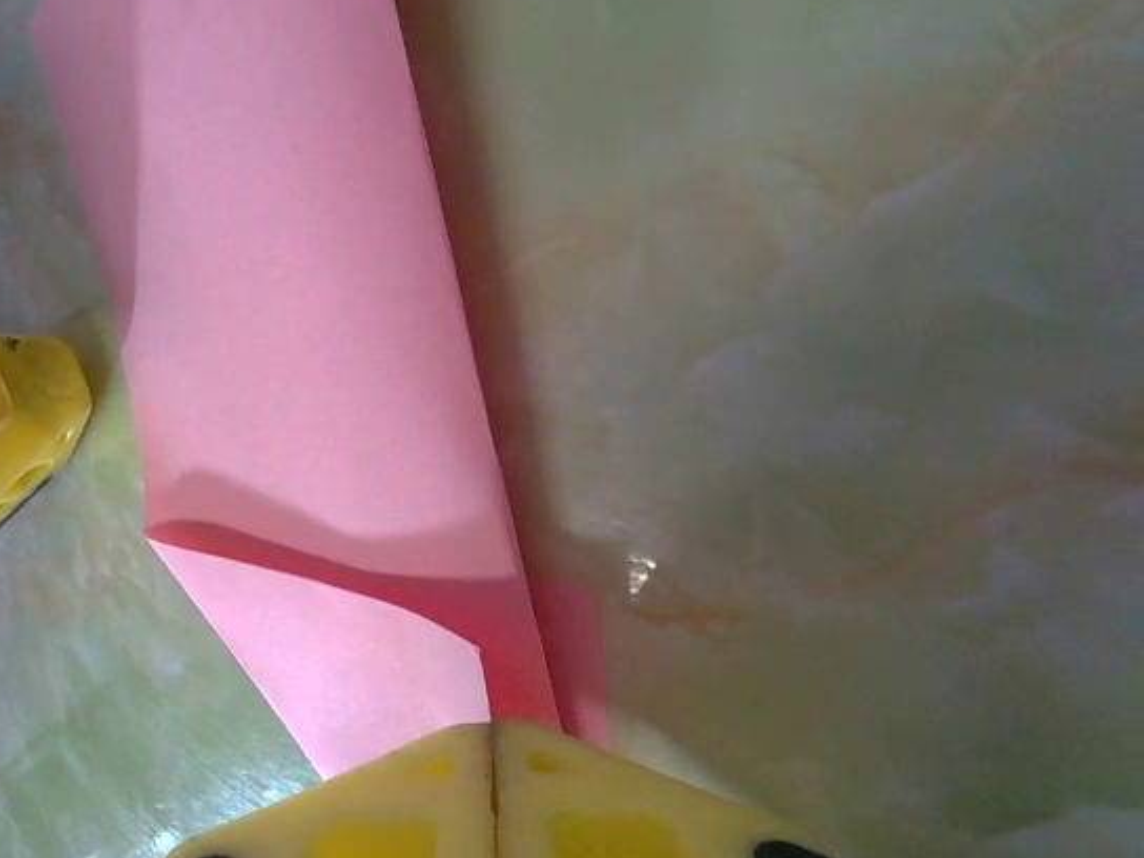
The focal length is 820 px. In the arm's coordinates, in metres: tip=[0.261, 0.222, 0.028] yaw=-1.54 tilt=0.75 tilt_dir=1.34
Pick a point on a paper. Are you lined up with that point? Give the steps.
Paper: pixel (226, 68)
Spot straight below the gripper: (577, 697)
Gap right in the picture ≈ -0.059 m
Gap up in the picture ≈ 0.082 m
Picture right, in the arm's axes = (cos(yaw), sin(yaw)) = (cos(-1.54), sin(-1.54)) = (0.031, -1.000)
Picture up, in the arm's axes = (-sin(yaw), cos(yaw)) = (1.000, 0.031)
Move = gap right × picture right + gap up × picture up = -0.059 × (0.031, -1.000) + 0.082 × (1.000, 0.031) = (0.080, 0.062) m
Goal = tip + move = (0.261, 0.222) + (0.080, 0.062) = (0.341, 0.284) m
Distance to move = √(0.080² + 0.062²) = 0.101 m
Lined up (within 0.02 m)? 0.101 ≥ 0.02, so no
